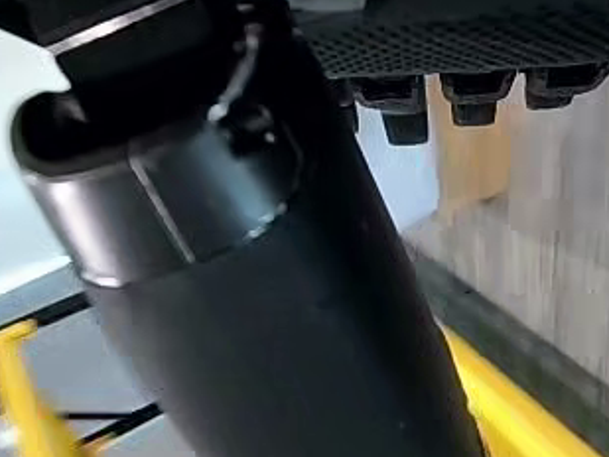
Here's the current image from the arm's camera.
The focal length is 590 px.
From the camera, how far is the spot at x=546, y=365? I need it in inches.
I'd say 43.8 in.
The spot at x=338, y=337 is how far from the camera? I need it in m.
Roughly 0.077 m.
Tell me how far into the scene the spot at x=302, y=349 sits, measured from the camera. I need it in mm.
It's about 75 mm away.
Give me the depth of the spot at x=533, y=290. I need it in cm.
It's about 106.3 cm away.
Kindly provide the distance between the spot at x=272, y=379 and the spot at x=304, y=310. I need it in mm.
Straight line: 10 mm.
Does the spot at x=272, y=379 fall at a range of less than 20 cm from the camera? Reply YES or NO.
YES
